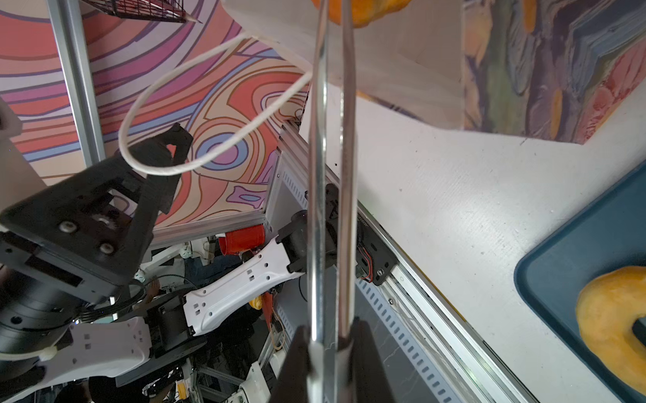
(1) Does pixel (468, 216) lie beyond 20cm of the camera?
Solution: yes
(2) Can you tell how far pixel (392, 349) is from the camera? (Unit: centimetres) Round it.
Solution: 47
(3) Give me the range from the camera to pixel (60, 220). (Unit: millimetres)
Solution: 146
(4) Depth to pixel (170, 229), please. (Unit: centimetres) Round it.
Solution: 66
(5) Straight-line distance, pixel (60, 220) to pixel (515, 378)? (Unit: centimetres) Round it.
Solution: 47
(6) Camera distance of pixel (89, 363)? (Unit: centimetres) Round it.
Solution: 31
